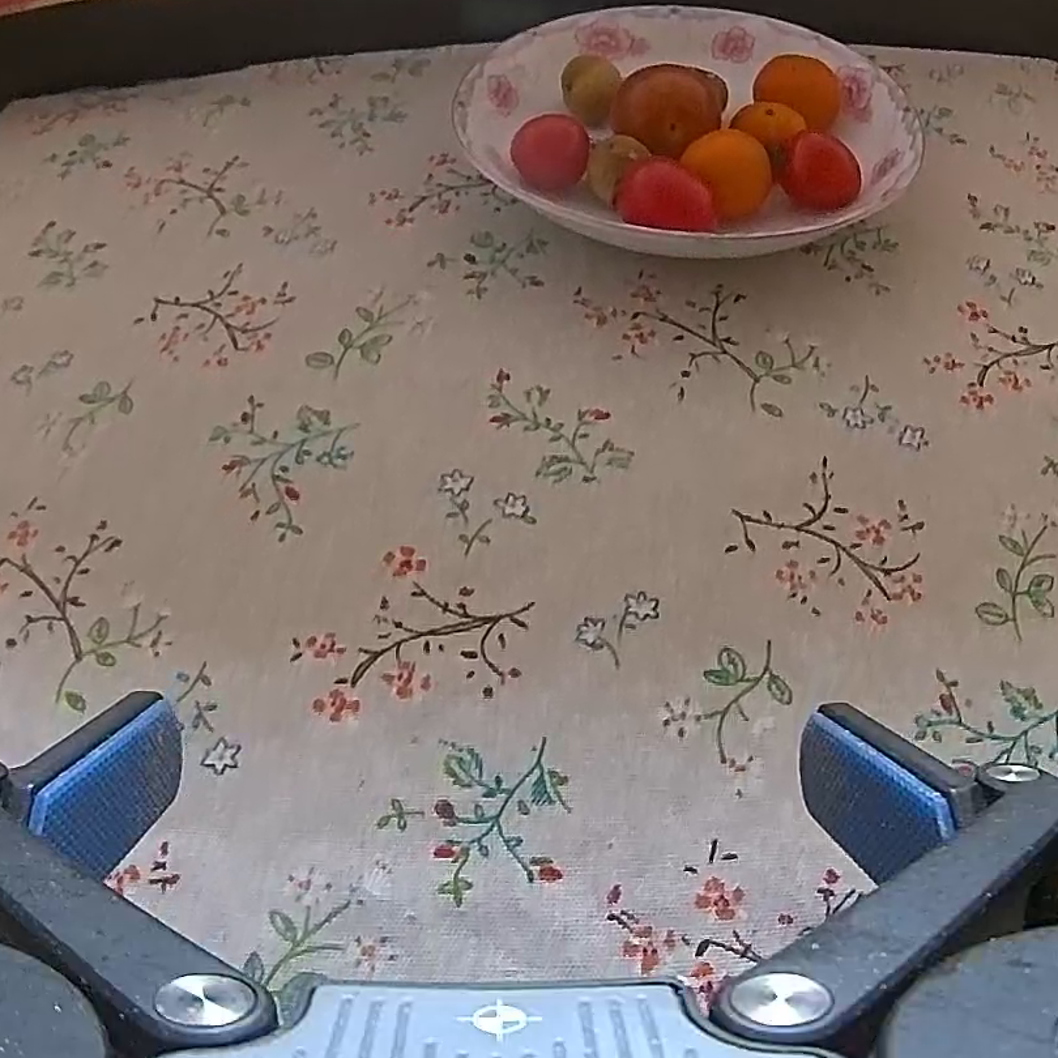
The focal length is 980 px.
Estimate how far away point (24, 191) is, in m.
0.396
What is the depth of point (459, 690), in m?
0.235
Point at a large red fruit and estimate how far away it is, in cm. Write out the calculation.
Pixel: (664, 196)
Endpoints: (618, 188), (710, 198)
Size in pixels = √((710 − 618)² + (198 − 188)²) = 93 px
Physical size ≈ 3.1 cm
Distance = focal length × physical size ÷ size in pixels = 980 × 3.1 ÷ 93 = 32.7 cm
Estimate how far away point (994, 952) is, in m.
0.060
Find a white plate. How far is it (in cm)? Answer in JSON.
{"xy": [511, 84], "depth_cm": 38.1}
